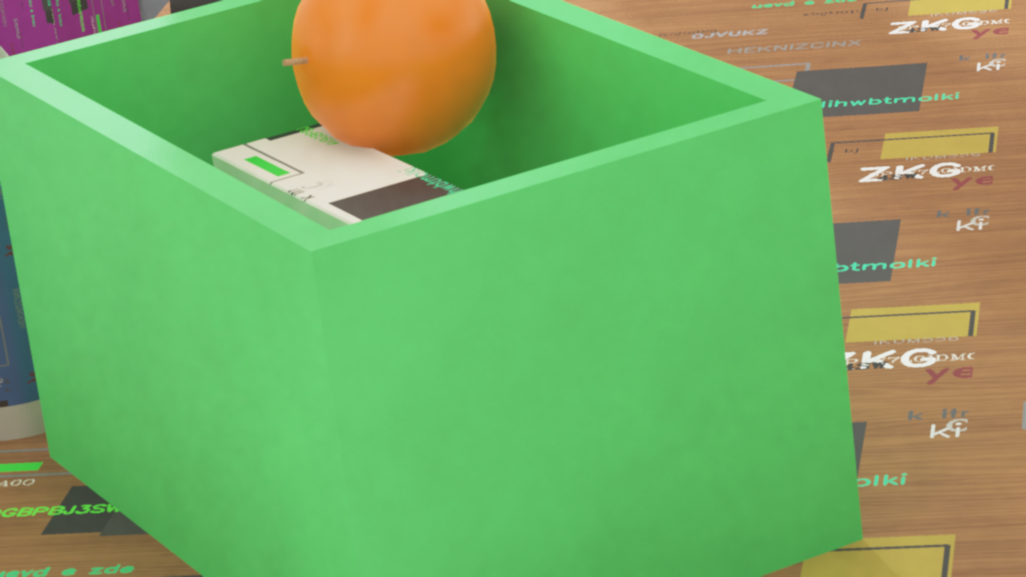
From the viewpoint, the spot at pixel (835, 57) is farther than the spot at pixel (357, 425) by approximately 0.66 m.
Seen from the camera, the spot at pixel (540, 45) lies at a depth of 1.41 m.
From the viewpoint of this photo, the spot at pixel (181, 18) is 1.46 m away.
